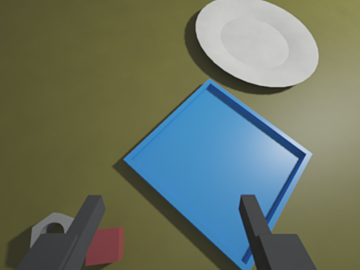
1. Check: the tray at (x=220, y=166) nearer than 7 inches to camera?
No.
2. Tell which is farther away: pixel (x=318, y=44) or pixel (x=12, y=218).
Pixel (x=318, y=44).
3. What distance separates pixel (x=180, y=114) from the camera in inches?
11.8 inches.
